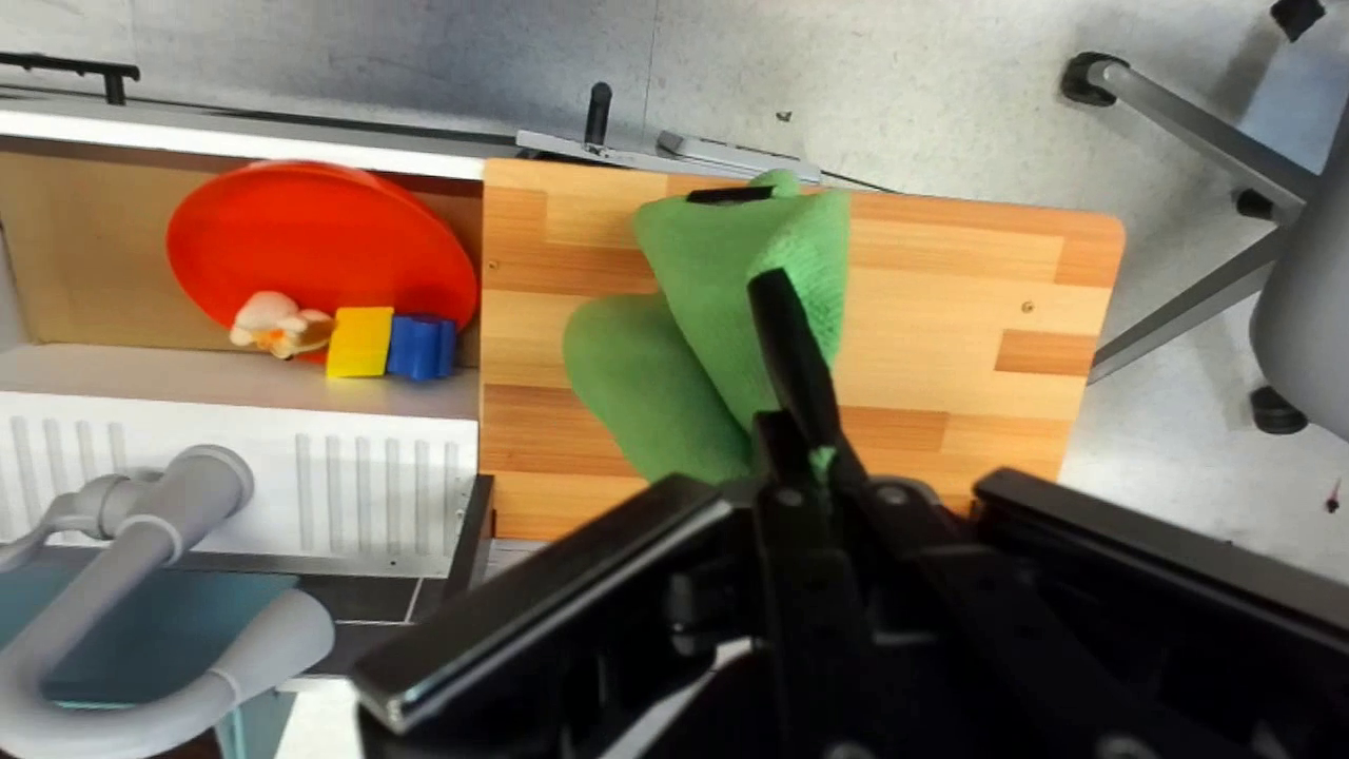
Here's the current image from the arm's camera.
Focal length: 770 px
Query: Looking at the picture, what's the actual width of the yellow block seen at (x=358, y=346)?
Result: 39 millimeters.
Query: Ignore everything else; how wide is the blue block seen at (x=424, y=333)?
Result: 43 millimeters.
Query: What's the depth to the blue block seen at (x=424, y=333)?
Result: 529 millimeters.
